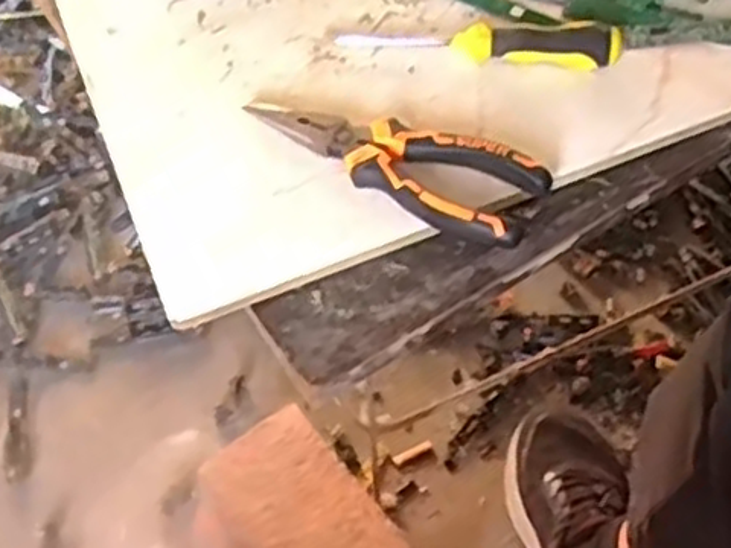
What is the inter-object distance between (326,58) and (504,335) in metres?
0.447

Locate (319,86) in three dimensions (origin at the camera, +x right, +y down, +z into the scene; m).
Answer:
(-0.024, -0.098, 0.503)

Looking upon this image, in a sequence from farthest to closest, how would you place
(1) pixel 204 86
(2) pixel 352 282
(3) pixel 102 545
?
(3) pixel 102 545 → (1) pixel 204 86 → (2) pixel 352 282

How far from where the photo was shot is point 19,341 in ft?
3.030

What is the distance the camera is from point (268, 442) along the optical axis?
30.22 inches

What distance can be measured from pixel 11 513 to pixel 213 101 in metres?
0.503

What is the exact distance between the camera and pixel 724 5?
51.2cm

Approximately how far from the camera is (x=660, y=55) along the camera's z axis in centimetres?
50.2

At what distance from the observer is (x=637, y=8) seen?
0.513m

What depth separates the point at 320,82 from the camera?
1.655 ft

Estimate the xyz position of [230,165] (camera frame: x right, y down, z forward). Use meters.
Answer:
(-0.067, -0.054, 0.476)

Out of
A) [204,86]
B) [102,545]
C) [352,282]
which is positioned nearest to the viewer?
[352,282]

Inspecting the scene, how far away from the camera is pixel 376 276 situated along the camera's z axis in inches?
17.83

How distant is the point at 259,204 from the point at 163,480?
1.475 ft

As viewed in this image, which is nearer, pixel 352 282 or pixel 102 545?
pixel 352 282

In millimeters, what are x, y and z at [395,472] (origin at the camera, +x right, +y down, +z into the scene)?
(26, 173, 837)

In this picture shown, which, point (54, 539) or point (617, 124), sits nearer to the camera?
point (617, 124)

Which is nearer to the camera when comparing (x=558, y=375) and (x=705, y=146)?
(x=705, y=146)

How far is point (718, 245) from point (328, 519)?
0.463 m

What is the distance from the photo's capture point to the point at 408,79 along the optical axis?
19.81 inches

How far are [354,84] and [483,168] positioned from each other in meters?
0.091

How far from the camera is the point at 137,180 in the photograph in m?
0.470

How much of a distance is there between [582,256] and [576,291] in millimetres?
36
